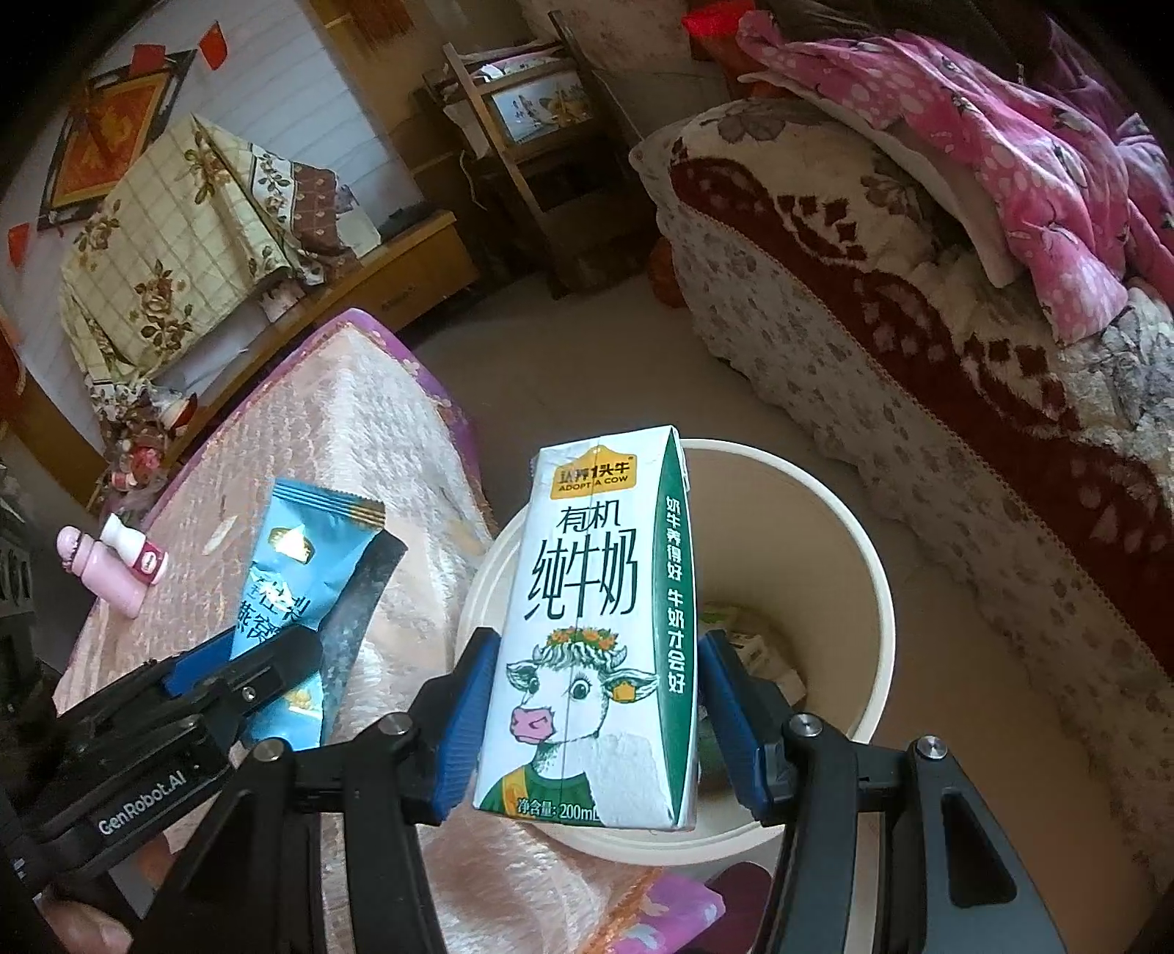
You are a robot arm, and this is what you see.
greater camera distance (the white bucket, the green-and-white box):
the white bucket
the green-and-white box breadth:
46 millimetres
